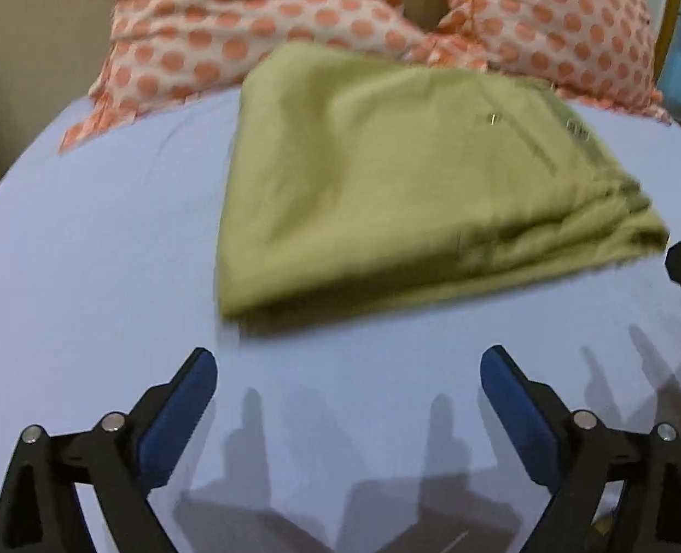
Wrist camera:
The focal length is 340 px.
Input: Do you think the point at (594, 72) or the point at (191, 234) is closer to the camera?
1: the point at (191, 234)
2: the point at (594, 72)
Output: 1: the point at (191, 234)
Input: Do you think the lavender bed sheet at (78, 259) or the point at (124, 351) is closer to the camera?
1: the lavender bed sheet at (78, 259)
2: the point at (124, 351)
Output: 2: the point at (124, 351)
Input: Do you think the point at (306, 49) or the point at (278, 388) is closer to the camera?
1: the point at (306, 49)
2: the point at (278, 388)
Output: 2: the point at (278, 388)
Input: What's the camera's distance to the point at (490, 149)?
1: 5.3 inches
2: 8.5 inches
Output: 2: 8.5 inches
